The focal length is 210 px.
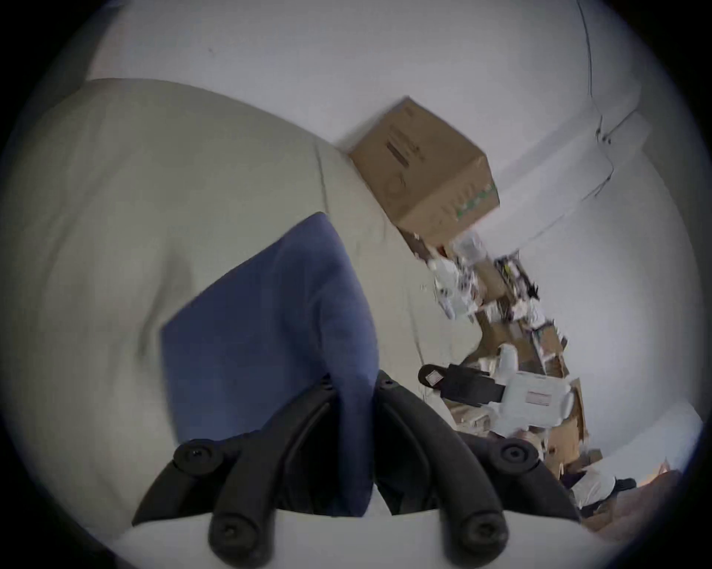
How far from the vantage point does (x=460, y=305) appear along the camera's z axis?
0.790 metres

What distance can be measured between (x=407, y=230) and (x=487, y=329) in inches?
29.10

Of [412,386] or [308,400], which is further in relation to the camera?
[412,386]

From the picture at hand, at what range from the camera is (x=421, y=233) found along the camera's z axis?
1007 mm

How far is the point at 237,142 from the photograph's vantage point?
1.368 feet

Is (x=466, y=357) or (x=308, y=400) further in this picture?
(x=466, y=357)

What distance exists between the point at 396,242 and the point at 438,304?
0.276m

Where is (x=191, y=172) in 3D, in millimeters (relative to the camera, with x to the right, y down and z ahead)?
(-307, -211, 275)

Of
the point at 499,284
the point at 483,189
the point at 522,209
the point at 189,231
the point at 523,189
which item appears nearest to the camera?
the point at 189,231

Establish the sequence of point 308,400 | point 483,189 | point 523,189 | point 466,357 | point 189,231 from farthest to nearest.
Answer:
point 523,189 → point 483,189 → point 466,357 → point 189,231 → point 308,400

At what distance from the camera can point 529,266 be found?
2358 millimetres

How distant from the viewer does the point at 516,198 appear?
6.589ft

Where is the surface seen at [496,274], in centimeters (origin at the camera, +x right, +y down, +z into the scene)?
(124.3, -10.0, 161.0)

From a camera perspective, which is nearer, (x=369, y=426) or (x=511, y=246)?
(x=369, y=426)

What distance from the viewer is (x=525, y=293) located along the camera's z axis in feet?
6.769

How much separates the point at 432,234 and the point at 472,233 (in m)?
0.455

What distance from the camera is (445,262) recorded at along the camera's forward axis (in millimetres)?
904

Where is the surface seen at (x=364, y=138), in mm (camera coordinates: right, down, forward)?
(46, -843, 1021)

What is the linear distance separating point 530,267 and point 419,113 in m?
2.750

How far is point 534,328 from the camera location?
69.55 inches

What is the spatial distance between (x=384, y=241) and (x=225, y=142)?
0.557 meters

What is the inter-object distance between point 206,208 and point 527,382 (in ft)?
1.754

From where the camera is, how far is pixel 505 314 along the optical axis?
4.696 ft
